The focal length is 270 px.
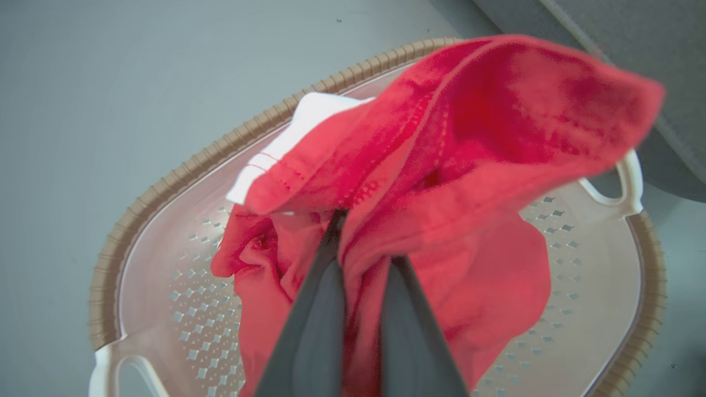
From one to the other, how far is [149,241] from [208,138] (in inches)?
8.17

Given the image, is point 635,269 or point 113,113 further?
point 113,113

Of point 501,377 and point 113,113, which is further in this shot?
point 113,113

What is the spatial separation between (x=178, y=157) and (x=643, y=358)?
1.417 feet

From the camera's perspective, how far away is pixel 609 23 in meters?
0.221

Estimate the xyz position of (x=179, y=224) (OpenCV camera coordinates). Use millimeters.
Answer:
(-106, 22, 162)

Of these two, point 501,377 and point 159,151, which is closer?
point 501,377

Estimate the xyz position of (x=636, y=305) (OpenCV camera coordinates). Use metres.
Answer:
(0.182, 0.075, 0.163)

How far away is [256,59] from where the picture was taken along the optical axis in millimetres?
354

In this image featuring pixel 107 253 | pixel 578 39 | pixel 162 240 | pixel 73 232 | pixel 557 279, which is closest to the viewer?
pixel 107 253

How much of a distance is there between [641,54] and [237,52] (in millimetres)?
426

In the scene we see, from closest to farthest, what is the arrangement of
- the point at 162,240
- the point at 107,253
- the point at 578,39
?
the point at 107,253 < the point at 162,240 < the point at 578,39

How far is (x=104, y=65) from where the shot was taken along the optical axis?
1.102 ft

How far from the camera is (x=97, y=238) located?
289mm

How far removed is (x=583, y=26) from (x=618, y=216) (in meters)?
0.186

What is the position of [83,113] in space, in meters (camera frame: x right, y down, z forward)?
(-0.335, -0.094, 0.319)

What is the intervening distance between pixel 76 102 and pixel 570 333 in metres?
0.562

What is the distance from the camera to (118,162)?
309 millimetres

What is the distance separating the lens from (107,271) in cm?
12.6

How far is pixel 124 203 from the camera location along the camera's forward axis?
0.299m

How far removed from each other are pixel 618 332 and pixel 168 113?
1.538 feet

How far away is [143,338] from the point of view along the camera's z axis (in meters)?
0.138

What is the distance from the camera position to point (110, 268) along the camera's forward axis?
0.418 feet
